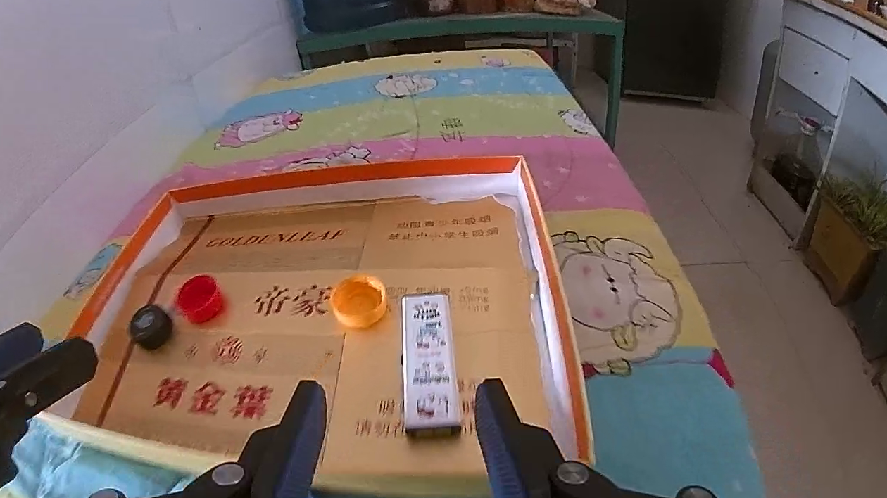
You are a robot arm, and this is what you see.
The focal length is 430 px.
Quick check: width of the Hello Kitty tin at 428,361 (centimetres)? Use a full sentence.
The breadth of the Hello Kitty tin at 428,361 is about 2.5 cm.

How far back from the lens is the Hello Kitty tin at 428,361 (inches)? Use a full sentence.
Looking through the camera, the Hello Kitty tin at 428,361 is about 8.0 in away.

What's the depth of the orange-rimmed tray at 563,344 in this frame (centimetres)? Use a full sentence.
In this image, the depth of the orange-rimmed tray at 563,344 is roughly 18.9 cm.

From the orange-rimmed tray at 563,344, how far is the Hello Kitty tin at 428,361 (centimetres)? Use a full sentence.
distance from the orange-rimmed tray at 563,344 to the Hello Kitty tin at 428,361 is roughly 6.4 cm

